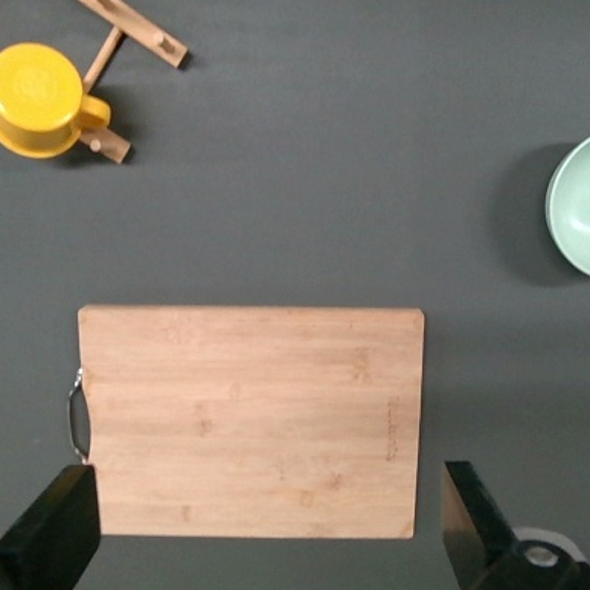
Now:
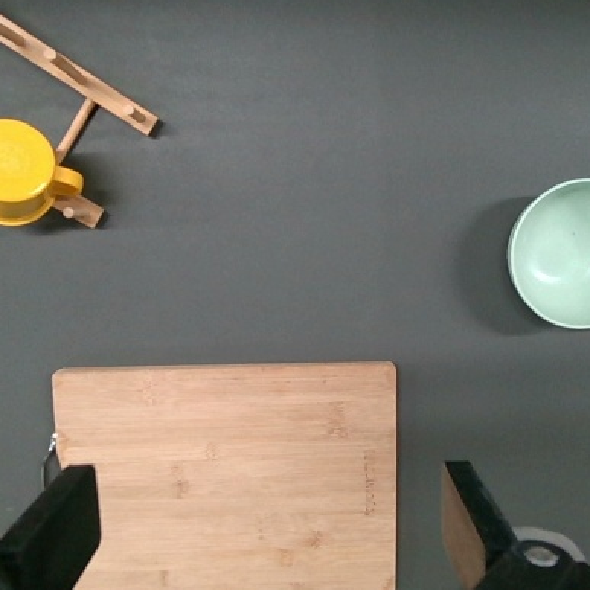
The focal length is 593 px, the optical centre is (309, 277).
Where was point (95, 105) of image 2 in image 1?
[122, 34]
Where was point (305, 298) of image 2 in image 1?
[334, 241]
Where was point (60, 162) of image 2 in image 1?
[87, 92]
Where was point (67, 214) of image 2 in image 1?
[94, 147]
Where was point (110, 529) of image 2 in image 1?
[134, 463]
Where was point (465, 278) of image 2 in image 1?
[500, 226]
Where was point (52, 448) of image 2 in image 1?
[78, 384]
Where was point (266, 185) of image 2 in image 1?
[297, 123]
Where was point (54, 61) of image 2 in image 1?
out of view
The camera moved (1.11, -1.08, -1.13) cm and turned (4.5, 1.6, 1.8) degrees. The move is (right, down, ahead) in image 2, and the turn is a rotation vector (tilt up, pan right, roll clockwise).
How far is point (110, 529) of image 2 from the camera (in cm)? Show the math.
In image 1: (134, 463)
Lens distortion: small
Without the rotation = (134, 463) rotated by (-4.5, -1.6, -1.8) degrees = (117, 523)
Parallax in x = 117 − 110 = 7 px, too small to triangulate
Depth ≈ 58.4 cm
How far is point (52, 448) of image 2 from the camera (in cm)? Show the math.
In image 1: (78, 384)
Lens distortion: small
Without the rotation = (78, 384) rotated by (-4.5, -1.6, -1.8) degrees = (59, 442)
Parallax in x = 59 − 52 = 7 px, too small to triangulate
Depth ≈ 58.4 cm
